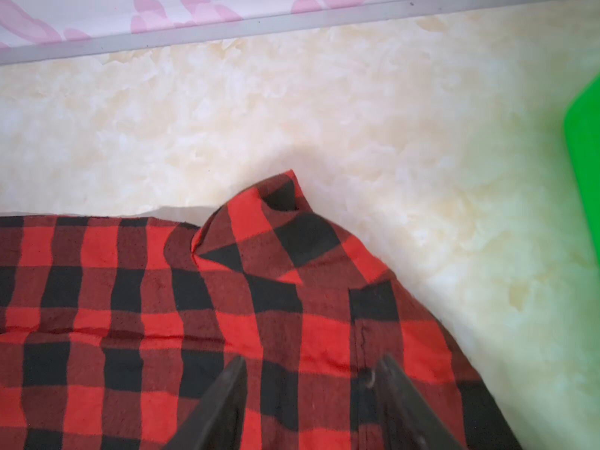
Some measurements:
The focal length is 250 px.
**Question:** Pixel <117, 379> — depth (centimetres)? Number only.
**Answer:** 24

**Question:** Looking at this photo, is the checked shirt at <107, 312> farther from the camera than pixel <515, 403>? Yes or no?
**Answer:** yes

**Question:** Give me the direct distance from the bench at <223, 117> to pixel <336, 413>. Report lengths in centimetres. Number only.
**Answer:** 27

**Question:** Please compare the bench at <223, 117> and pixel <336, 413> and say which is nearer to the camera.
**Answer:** pixel <336, 413>

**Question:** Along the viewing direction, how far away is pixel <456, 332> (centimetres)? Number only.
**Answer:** 20

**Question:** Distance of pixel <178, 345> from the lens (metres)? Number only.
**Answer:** 0.23

